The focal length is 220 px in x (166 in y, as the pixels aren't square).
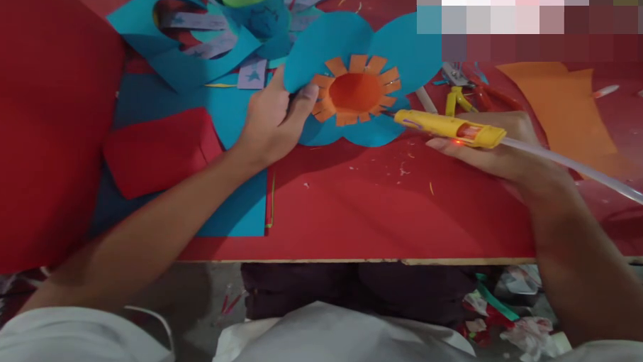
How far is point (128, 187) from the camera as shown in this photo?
11.50 inches

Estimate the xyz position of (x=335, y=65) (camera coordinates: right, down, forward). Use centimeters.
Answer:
(1.2, -13.4, 19.5)

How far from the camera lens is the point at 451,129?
0.662 ft

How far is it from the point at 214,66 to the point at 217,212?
274 millimetres

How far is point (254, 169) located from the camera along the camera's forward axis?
254mm

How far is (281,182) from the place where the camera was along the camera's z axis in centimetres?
29.3

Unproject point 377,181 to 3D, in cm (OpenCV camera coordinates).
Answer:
(7.3, 0.1, 28.7)

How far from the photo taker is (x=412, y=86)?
0.23m

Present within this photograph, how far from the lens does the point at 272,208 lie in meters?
0.29

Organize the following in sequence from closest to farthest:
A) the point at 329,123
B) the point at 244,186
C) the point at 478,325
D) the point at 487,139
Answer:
the point at 487,139 < the point at 329,123 < the point at 244,186 < the point at 478,325

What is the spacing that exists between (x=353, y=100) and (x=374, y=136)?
6.4cm

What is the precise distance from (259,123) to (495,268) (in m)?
0.81

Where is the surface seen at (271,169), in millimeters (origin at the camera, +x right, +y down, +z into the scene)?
(-66, -19, 298)

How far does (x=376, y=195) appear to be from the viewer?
0.28m

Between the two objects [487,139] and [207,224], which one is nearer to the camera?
[487,139]

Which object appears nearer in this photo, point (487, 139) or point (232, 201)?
point (487, 139)

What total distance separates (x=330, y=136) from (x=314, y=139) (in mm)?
22

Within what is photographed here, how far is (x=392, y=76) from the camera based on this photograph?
0.702ft

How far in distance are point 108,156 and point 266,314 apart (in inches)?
15.46

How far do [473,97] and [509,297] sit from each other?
2.472 ft

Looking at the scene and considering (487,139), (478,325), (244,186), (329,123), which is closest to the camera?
(487,139)

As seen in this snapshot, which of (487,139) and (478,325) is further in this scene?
(478,325)

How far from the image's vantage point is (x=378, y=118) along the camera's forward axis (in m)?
0.27
